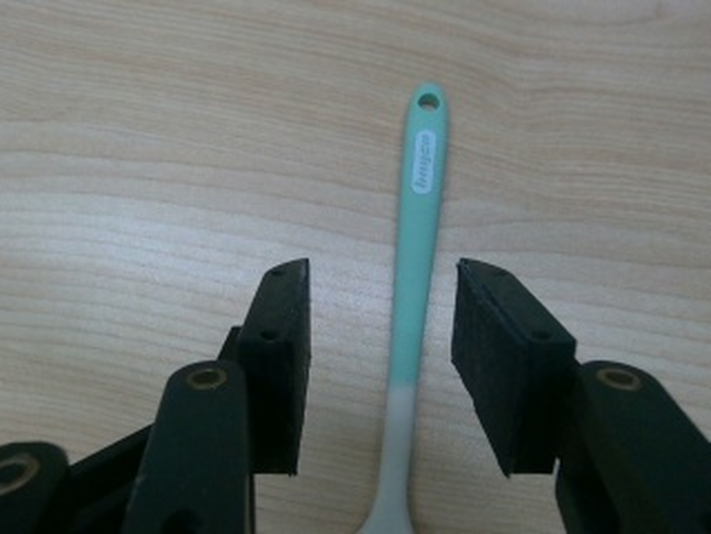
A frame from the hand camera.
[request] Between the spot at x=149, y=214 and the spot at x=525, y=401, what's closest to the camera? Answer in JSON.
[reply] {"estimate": "spot at x=525, y=401"}
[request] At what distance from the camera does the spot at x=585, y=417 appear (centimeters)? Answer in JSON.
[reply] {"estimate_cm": 6.6}
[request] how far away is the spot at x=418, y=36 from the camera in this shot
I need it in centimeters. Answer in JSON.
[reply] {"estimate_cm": 19.2}
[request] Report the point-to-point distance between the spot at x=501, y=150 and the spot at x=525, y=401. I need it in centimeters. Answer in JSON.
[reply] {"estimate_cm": 12.6}
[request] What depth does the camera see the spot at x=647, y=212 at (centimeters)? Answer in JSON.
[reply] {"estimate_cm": 17.3}
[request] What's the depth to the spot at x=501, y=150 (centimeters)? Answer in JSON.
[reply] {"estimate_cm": 18.0}
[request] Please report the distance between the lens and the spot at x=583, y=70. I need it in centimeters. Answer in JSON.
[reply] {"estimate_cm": 18.7}
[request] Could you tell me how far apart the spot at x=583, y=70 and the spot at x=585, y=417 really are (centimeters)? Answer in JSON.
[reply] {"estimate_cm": 16.4}
